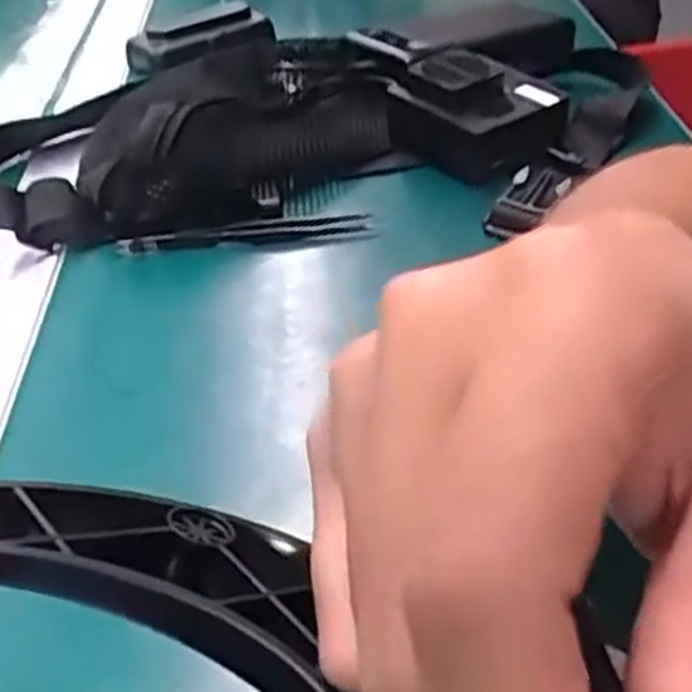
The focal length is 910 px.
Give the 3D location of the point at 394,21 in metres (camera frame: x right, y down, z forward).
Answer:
(0.056, -0.374, 1.052)

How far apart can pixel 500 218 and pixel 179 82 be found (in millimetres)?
218

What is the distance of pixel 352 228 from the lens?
1.503ft

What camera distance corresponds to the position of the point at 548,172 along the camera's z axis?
462 mm

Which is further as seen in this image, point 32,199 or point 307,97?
point 307,97

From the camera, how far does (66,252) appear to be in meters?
0.454

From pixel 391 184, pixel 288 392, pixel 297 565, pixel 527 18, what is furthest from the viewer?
pixel 527 18

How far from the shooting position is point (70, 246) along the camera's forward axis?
1.504 ft

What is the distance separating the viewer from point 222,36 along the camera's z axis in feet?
2.124

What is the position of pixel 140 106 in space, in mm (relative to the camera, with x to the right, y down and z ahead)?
(-121, -141, 537)

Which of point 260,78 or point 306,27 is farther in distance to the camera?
point 306,27

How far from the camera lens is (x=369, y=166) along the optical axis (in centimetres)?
50.4

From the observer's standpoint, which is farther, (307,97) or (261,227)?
(307,97)

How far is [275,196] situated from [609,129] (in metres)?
0.192

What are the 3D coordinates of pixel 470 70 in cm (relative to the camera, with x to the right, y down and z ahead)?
(6.8, -14.9, 49.4)

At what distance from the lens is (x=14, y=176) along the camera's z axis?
21.38 inches

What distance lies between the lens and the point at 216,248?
0.449 metres

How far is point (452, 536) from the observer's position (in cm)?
8.7

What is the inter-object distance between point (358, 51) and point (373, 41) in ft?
0.037

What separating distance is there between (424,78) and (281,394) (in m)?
0.220

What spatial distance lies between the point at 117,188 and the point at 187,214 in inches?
1.54

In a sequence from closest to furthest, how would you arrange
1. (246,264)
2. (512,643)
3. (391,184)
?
(512,643)
(246,264)
(391,184)

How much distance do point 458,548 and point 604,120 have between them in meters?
0.470
